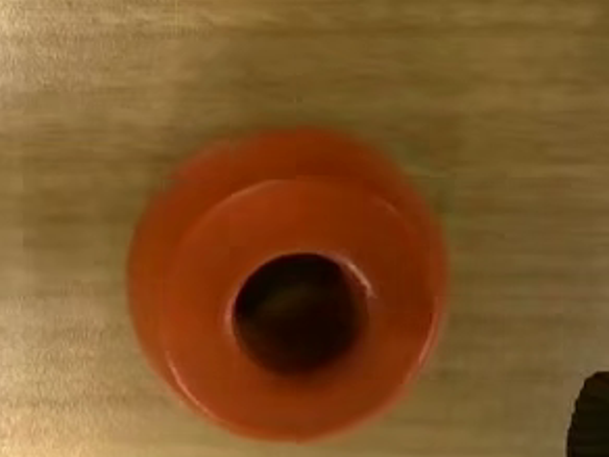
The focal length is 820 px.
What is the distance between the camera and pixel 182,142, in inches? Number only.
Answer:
4.6
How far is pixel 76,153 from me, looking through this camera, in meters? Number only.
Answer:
0.115
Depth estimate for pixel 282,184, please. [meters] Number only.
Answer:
0.102
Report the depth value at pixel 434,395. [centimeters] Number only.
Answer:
14.0
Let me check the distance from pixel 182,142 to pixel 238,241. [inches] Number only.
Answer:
0.9
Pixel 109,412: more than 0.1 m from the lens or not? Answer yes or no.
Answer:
Yes
